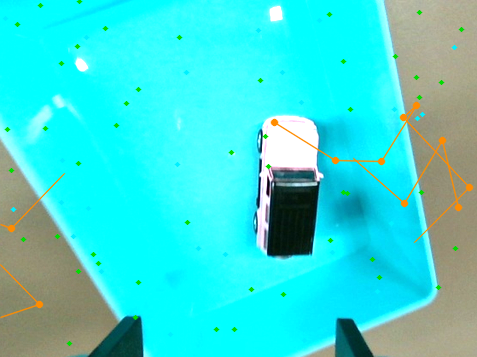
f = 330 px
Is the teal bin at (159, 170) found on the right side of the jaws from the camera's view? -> No.
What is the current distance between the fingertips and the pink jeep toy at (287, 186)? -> 13.5 cm.
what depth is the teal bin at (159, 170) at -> 30.4 cm.
